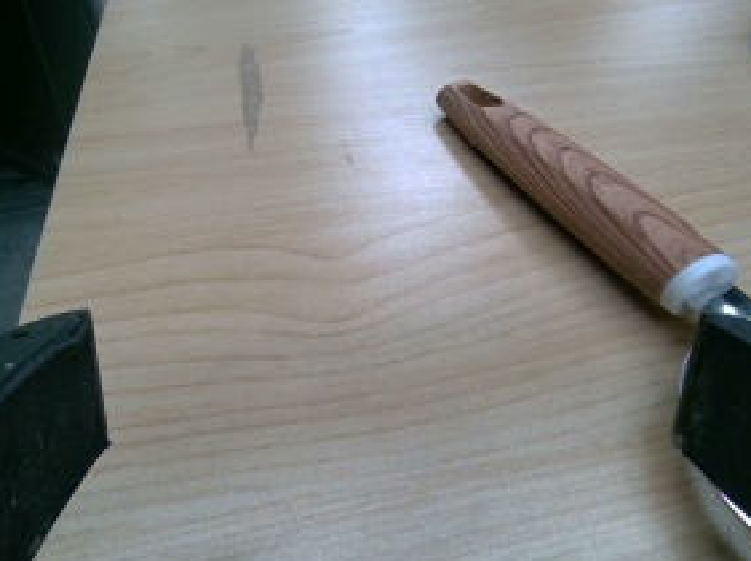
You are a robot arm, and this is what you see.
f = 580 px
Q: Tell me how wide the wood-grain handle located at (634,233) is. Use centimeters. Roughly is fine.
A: Approximately 2 centimeters.
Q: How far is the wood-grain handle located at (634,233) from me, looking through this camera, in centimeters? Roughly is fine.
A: Approximately 15 centimeters.
